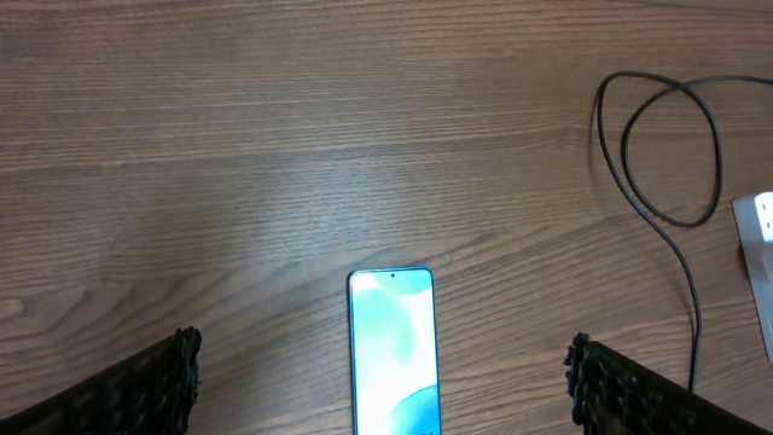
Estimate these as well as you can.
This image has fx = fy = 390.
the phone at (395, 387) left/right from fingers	right by 0.007 metres
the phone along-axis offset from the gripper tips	0.162 metres
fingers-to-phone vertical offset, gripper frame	down by 0.199 metres
